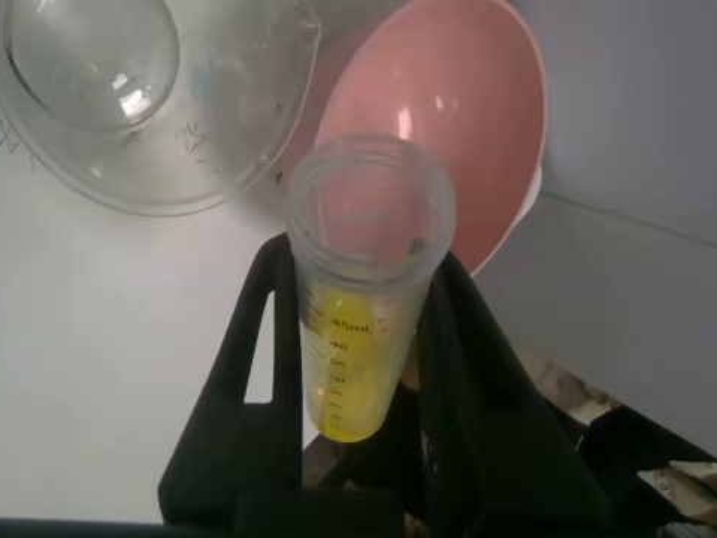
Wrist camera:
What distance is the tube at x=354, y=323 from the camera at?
around 108 mm

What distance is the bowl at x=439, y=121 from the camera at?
around 292 mm

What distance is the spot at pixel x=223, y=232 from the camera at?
around 261 mm

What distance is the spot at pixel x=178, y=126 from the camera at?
around 225 mm

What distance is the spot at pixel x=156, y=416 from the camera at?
around 281 mm

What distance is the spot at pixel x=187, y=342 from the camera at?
around 274 mm

